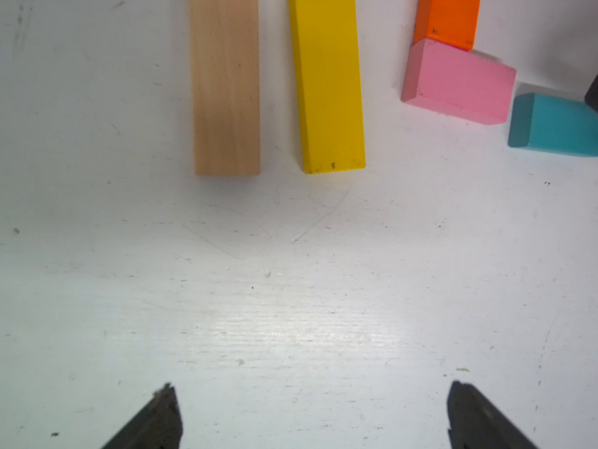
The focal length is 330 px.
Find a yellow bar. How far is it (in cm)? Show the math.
Pixel: (325, 65)
Endpoints: (294, 66), (359, 61)
Span in pixels = √((359 − 294)² + (66 − 61)²) = 65 px
True span ≈ 3.1 cm
Depth = focal length × true span / span in pixels = 330 × 3.1 / 65 = 15.7 cm
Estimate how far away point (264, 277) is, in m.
0.171
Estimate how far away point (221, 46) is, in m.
0.143
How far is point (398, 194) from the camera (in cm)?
18.3
